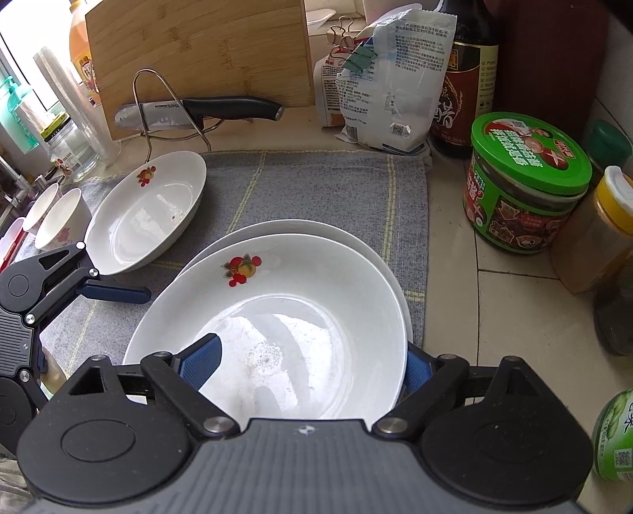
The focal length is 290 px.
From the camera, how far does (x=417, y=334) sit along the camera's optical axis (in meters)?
0.183

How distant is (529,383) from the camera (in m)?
0.065

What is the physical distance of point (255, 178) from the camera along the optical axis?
0.304m

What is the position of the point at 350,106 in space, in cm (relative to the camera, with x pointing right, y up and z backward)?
(4.4, 16.6, -26.2)

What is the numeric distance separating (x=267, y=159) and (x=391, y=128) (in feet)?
0.467

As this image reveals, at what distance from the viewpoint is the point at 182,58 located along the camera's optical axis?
10.39 inches

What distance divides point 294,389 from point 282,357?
0.74 inches

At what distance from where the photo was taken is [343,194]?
263 mm

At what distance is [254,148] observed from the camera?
1.108 feet

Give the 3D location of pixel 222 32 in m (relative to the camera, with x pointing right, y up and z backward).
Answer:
(-0.092, 0.263, -0.235)

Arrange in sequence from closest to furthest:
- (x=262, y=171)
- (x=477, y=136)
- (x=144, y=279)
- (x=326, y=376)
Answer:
1. (x=326, y=376)
2. (x=477, y=136)
3. (x=144, y=279)
4. (x=262, y=171)

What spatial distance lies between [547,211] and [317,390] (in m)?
0.185

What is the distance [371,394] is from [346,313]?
4.4 centimetres

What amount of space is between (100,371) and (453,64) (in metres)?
0.296

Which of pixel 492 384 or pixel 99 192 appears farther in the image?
pixel 99 192

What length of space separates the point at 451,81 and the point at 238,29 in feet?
0.729

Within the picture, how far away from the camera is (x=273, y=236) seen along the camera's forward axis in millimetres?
164

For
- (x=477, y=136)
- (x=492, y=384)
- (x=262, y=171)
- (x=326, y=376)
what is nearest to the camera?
(x=492, y=384)

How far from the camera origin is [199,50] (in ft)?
0.835

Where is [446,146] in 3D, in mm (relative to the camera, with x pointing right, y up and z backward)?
(142, 127, -256)

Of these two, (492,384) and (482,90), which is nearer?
(492,384)

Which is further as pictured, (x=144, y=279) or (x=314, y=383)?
(x=144, y=279)

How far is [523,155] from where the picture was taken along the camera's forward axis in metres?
0.146
